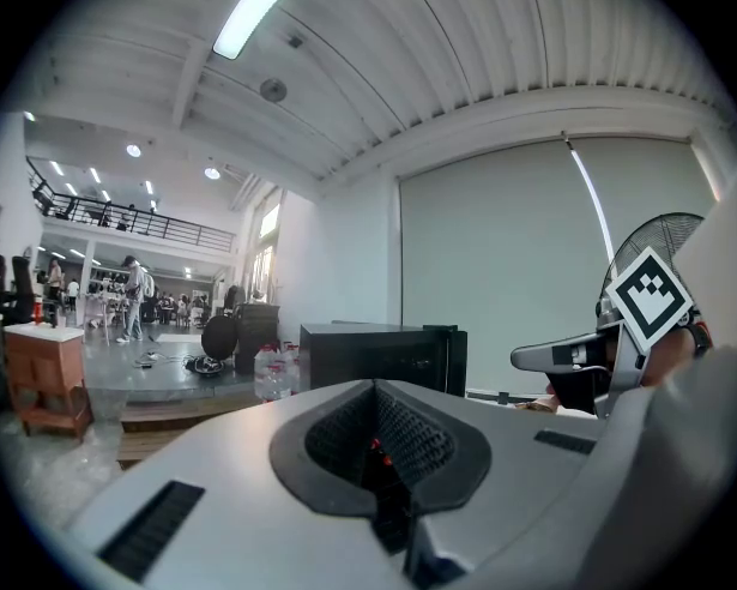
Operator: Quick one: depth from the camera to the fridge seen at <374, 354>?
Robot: 43 centimetres
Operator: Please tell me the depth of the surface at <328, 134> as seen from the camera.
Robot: 168 centimetres
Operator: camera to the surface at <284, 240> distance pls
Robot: 318 centimetres
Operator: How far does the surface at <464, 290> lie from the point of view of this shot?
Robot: 147 centimetres
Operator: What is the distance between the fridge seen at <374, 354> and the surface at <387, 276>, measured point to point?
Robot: 131 centimetres
